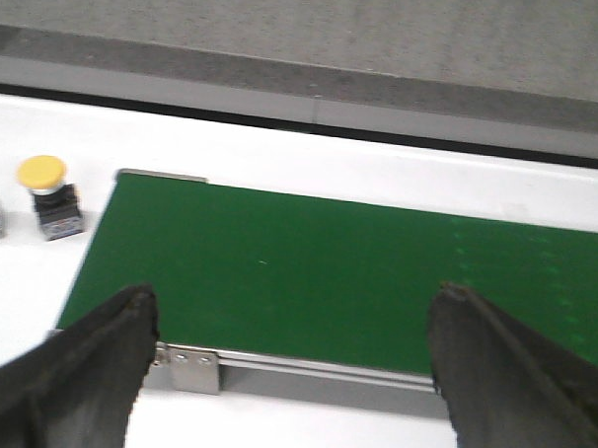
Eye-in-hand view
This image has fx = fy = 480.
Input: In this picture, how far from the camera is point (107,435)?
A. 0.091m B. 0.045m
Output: A
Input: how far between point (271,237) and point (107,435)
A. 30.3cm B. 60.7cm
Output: A
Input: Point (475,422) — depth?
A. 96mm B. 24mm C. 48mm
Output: A
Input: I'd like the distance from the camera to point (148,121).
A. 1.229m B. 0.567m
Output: B
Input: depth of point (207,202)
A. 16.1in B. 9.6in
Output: A
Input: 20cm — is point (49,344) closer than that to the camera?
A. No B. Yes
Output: B
